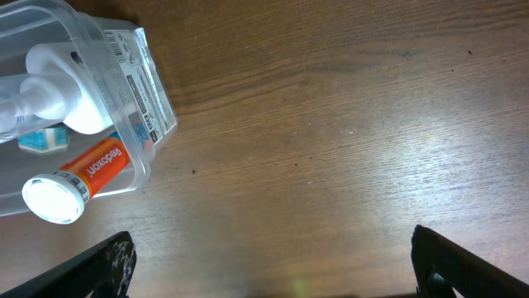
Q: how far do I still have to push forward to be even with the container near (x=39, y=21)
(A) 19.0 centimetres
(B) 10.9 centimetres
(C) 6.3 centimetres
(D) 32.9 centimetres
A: (B) 10.9 centimetres
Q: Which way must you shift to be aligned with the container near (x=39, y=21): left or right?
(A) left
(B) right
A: (A) left
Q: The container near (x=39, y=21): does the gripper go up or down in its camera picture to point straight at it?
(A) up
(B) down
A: (A) up
